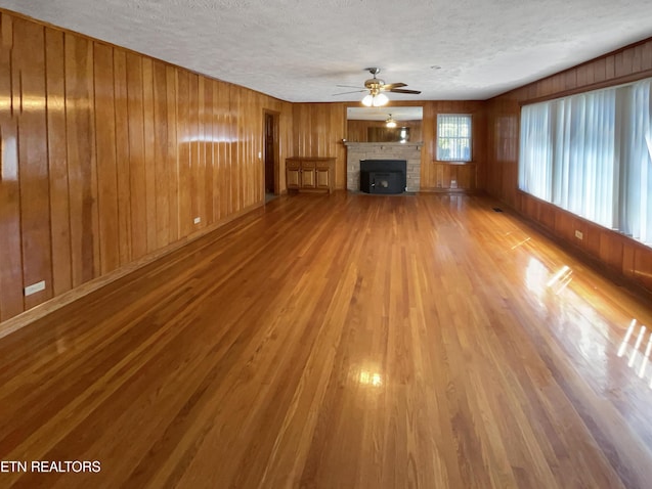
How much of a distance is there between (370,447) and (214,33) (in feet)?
12.5

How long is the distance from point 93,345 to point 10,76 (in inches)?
78.4

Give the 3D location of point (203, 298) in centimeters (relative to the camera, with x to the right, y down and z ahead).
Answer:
(-106, 46, 422)

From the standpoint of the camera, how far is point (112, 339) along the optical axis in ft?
11.0

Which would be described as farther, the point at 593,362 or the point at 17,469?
the point at 593,362

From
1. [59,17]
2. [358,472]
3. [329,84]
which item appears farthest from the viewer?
[329,84]

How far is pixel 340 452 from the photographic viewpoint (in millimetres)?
2100

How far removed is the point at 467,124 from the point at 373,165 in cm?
254

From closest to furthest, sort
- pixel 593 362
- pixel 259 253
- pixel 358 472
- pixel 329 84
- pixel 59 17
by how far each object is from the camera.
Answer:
pixel 358 472, pixel 593 362, pixel 59 17, pixel 259 253, pixel 329 84

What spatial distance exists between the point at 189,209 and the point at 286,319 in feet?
11.2

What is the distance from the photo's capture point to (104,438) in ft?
7.26

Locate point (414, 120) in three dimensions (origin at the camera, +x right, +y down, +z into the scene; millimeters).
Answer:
(2681, -3789, 14872)

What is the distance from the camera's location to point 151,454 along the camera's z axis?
2.09 metres

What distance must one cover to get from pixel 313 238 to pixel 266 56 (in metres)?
2.40

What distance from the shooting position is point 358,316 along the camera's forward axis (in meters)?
3.78

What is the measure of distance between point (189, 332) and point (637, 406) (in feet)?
8.96

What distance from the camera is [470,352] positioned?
10.3 feet

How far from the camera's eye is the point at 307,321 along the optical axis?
3672mm

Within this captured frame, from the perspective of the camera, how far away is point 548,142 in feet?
23.8

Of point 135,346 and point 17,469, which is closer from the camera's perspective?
point 17,469

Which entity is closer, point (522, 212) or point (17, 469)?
point (17, 469)

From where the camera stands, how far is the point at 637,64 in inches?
181

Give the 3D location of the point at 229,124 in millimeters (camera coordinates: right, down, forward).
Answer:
(-1599, -1997, 8111)
